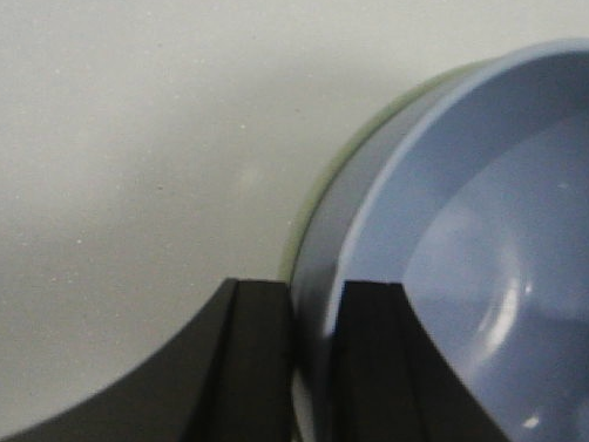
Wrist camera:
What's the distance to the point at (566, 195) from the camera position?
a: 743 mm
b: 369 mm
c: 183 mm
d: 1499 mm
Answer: c
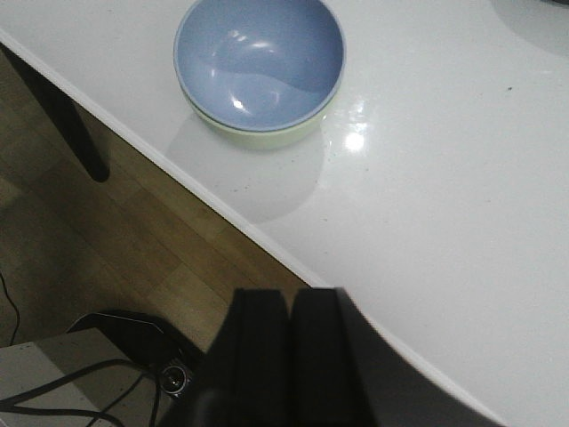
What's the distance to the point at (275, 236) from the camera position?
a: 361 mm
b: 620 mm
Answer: a
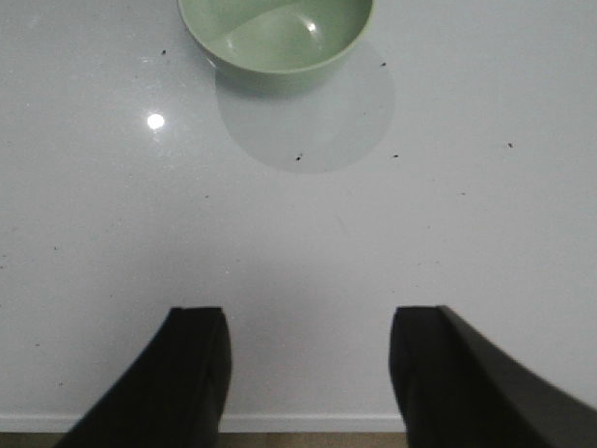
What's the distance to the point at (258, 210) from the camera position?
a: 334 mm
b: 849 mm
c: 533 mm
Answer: a
